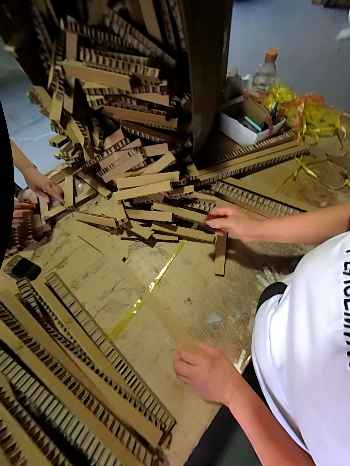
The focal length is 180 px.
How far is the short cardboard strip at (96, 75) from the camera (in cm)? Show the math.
Opposite edges: (62, 65), (130, 85)
Physical size ≈ 16.6 cm
Size in pixels = √((130 - 62)² + (85 - 65)²) = 71 px
Distance from the camera = focal length · physical size / size in pixels = 180 · 16.6 / 71 = 42.1 cm
